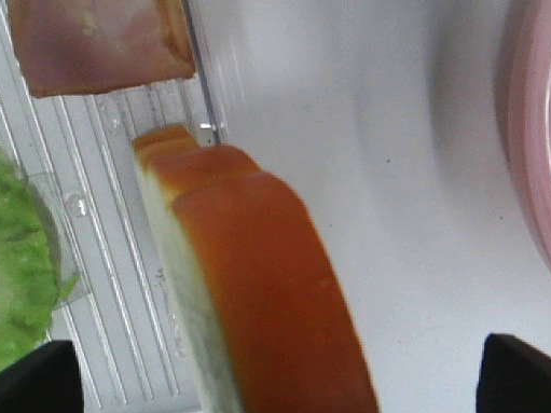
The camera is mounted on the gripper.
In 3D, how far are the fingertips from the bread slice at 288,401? 5.2 centimetres
